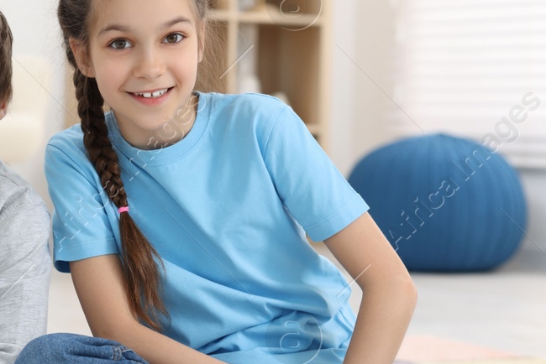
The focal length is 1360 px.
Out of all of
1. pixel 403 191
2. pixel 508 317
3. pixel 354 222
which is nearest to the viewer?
pixel 354 222

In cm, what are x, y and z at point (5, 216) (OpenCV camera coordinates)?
(-25, 3, 124)

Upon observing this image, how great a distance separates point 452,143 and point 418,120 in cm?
52

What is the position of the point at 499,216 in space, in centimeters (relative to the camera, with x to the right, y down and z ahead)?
(60, 9, 370)

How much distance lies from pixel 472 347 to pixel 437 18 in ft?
6.64

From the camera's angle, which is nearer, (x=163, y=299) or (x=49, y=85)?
(x=163, y=299)

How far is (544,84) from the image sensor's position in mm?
3879

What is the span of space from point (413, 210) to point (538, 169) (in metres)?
0.46

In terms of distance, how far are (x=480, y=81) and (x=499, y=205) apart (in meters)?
0.50

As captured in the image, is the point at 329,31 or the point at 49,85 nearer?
the point at 49,85

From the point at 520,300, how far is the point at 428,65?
4.14ft

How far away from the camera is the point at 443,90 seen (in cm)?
419

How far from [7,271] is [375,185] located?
2593mm

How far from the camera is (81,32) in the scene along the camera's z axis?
129 cm

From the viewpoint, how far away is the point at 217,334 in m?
1.26

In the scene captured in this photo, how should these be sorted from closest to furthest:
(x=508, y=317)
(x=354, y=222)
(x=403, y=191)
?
(x=354, y=222) → (x=508, y=317) → (x=403, y=191)

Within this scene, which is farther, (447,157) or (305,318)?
(447,157)

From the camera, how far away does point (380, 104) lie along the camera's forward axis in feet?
14.7

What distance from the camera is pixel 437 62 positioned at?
13.8ft

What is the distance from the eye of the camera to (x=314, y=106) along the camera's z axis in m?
4.13

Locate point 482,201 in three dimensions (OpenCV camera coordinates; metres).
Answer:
(0.55, 0.05, 3.69)

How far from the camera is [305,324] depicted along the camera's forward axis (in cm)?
128

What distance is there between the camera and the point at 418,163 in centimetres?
371
